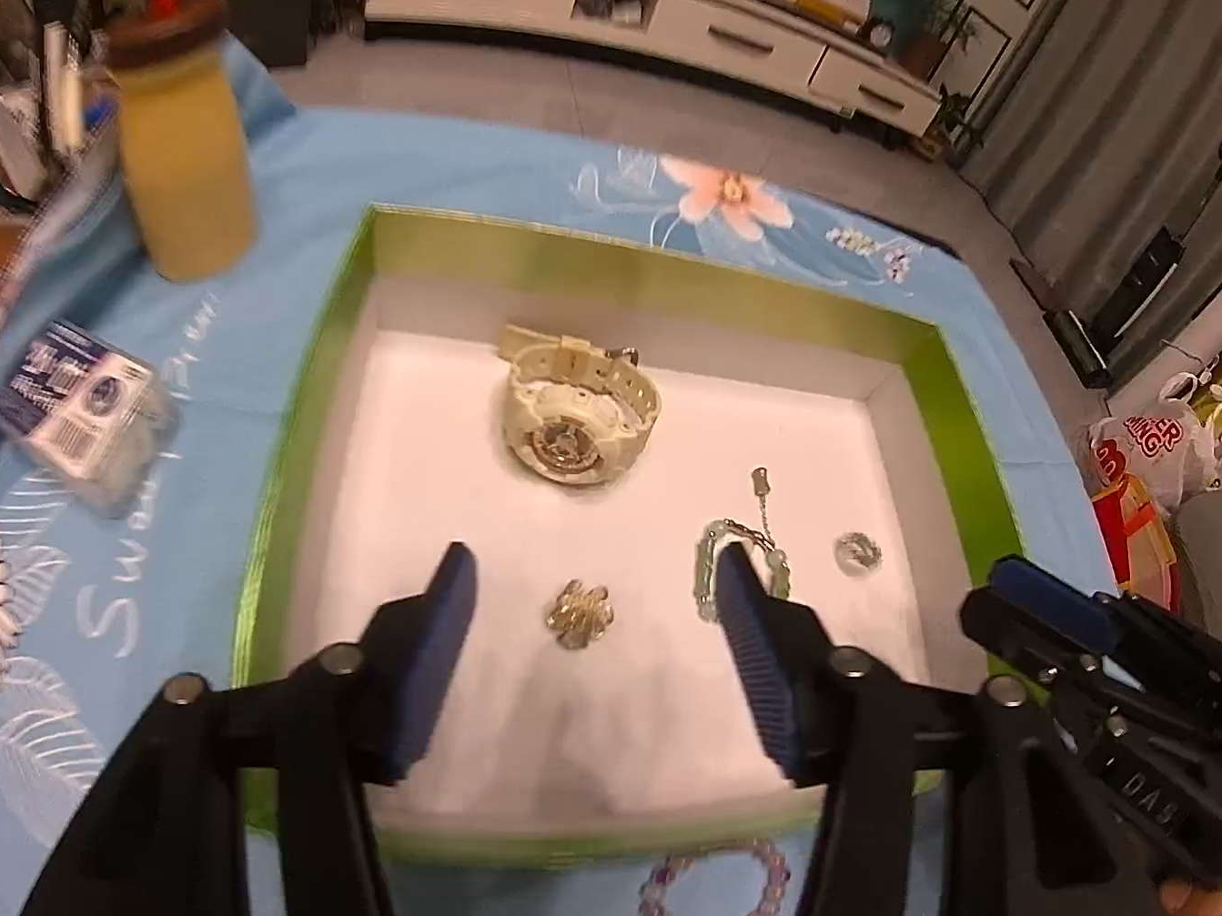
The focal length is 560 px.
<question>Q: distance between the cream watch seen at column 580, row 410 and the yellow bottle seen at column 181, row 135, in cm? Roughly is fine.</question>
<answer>roughly 22 cm</answer>
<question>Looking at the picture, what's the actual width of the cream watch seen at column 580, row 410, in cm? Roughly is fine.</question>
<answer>roughly 6 cm</answer>
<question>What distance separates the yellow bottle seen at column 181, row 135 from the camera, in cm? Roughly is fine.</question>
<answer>roughly 18 cm</answer>
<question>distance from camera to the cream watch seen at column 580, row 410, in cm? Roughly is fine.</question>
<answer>roughly 20 cm</answer>
